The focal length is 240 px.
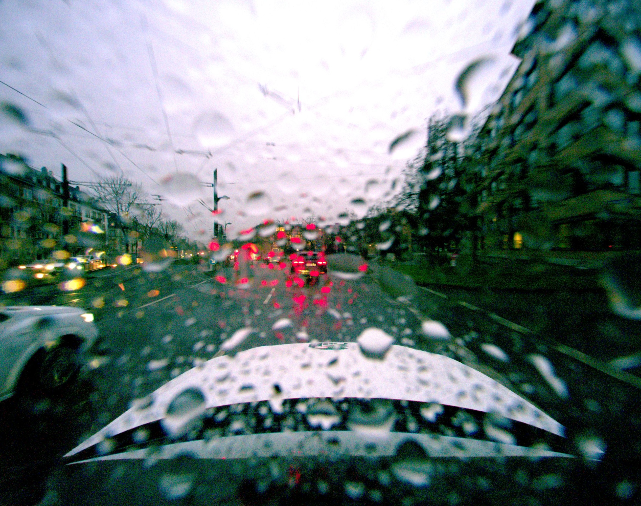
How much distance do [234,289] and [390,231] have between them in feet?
74.4

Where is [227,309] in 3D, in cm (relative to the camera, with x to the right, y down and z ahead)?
(-758, 445, 1860)

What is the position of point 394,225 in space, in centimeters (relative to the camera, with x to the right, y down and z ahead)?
(1004, -375, 3450)

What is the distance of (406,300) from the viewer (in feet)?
22.9

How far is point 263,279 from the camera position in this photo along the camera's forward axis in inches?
526

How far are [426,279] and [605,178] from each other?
43.6ft

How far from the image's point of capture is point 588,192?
14.4 meters

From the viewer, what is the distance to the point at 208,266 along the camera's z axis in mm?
18635

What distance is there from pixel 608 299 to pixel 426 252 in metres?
36.0

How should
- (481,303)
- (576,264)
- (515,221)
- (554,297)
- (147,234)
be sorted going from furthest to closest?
(147,234) → (515,221) → (576,264) → (554,297) → (481,303)

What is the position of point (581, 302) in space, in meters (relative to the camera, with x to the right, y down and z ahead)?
(6.81, 1.34, 6.37)

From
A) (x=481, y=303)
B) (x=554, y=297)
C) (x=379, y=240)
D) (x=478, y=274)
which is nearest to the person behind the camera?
(x=481, y=303)

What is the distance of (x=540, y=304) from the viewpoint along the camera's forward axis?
6.27 metres

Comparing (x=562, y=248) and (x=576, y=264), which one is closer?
(x=576, y=264)

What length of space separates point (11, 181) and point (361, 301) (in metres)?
63.7

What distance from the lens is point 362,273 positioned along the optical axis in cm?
1728

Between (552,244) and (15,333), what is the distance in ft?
85.8

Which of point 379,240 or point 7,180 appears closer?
point 379,240

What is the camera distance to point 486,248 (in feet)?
115

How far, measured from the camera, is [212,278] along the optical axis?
18.7m

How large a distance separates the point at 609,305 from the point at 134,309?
12.4m

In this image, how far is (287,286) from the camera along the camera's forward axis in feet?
36.7
